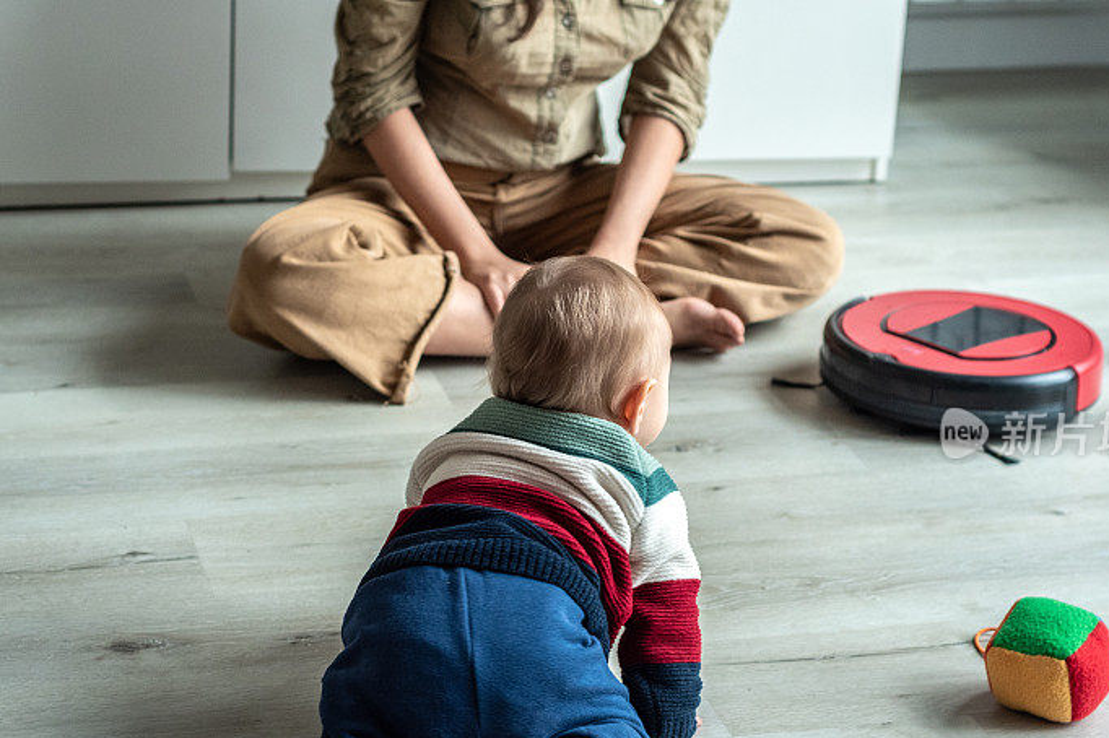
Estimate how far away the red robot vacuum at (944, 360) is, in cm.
301.3
